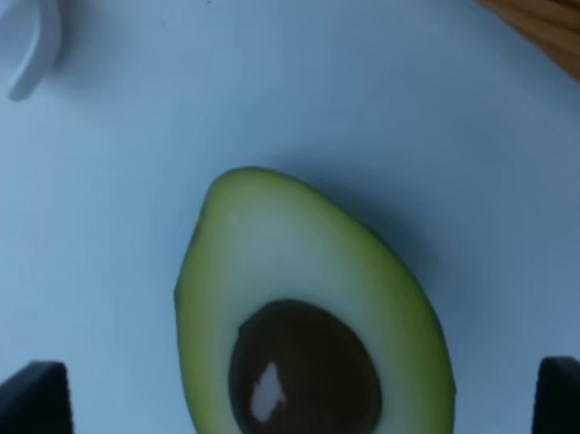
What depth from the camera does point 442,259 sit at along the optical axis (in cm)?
18.2

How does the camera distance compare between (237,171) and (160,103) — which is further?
(160,103)

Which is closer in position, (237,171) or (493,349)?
(237,171)

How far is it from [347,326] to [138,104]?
3.27 inches

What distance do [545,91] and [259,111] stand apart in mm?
75

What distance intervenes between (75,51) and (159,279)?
0.213 feet

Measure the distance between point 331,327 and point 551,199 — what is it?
0.077 meters

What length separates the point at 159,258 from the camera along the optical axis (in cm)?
18.3

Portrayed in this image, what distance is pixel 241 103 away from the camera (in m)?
0.177

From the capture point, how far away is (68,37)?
17.6cm

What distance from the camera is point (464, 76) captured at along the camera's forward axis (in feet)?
0.577

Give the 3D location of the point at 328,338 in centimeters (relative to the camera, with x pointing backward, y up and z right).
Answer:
(-14.1, -2.6, 0.8)

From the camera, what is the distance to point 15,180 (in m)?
0.181

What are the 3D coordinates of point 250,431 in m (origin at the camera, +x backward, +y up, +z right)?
(-0.143, -0.046, -0.009)

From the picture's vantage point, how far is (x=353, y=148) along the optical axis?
0.586 ft

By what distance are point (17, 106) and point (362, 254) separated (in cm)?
10.2

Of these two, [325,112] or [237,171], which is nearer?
[237,171]

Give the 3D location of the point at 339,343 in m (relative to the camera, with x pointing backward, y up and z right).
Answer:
(-0.141, -0.027, 0.011)

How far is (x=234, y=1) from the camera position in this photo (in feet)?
0.571

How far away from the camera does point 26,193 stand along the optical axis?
18.1cm

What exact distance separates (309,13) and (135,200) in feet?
0.223
